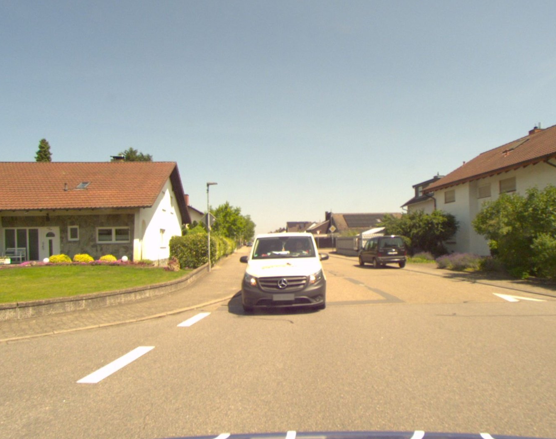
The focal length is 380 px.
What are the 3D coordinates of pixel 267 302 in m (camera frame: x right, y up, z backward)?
(-0.22, -1.75, -7.77)

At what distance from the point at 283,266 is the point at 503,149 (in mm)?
25470

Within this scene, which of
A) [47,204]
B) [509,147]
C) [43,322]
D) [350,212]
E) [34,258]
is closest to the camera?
[43,322]

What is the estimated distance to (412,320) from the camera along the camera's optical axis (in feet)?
24.7

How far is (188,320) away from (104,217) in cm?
1709

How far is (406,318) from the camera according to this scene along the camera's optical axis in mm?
7734

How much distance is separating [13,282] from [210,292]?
8870mm

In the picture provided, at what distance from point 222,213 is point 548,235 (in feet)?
138

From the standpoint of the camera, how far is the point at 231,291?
13.2 m

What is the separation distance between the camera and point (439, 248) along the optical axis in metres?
25.4

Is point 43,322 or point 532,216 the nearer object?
point 43,322

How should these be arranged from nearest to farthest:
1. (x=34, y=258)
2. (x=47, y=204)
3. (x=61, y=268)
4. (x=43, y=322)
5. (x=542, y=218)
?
(x=43, y=322), (x=542, y=218), (x=61, y=268), (x=47, y=204), (x=34, y=258)

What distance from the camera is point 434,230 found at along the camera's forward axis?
24.4m

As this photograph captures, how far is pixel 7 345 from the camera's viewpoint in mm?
6587

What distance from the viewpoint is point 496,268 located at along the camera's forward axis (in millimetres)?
14975

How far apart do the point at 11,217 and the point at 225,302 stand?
1866cm

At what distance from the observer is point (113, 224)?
23221 mm

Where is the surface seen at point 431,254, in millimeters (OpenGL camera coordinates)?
(10642, -2479, -25590)

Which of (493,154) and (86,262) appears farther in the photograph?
(493,154)

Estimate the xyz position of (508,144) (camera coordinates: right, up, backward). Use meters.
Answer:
(17.14, 5.47, -27.81)

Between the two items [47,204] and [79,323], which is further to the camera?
[47,204]

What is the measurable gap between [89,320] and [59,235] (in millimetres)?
17092

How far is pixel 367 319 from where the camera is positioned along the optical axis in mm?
7716
